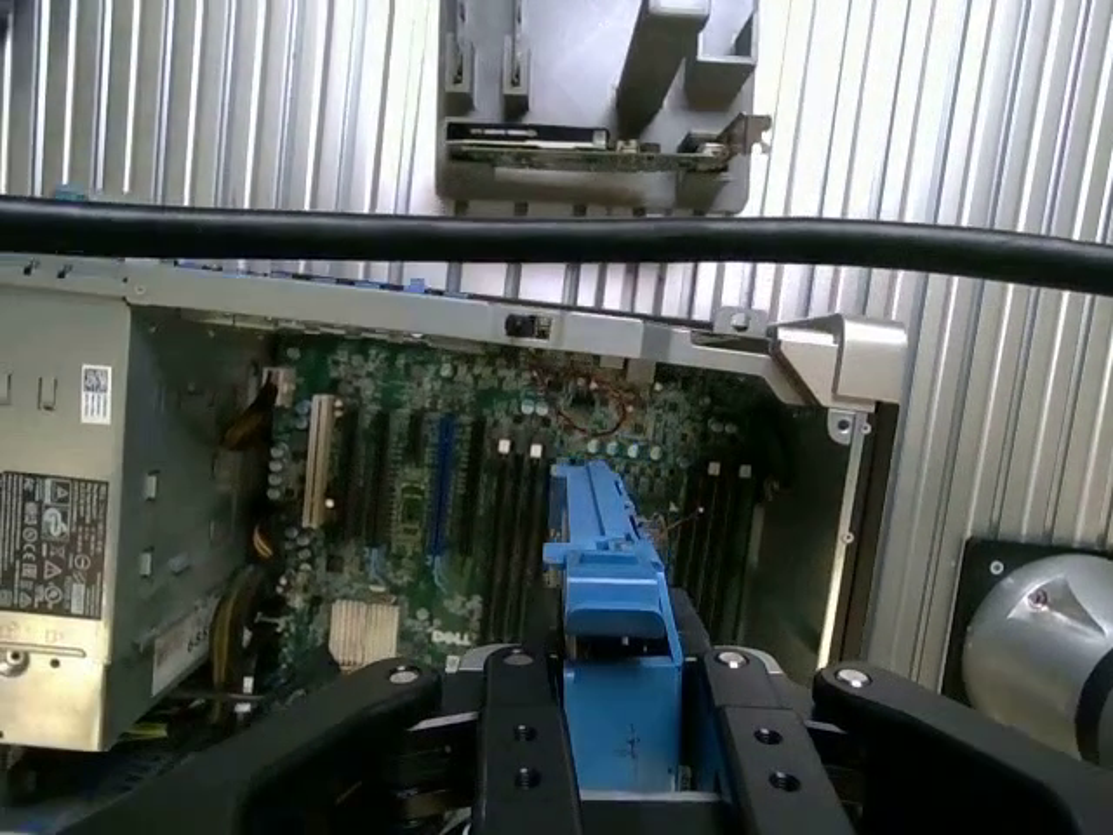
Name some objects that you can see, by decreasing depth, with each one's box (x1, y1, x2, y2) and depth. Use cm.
- green expansion card: [268, 336, 793, 666], 45.6 cm
- round silver metal device: [962, 553, 1113, 767], 44.8 cm
- metal power supply: [0, 287, 259, 750], 31.0 cm
- round silver metal device: [836, 668, 871, 689], 10.4 cm

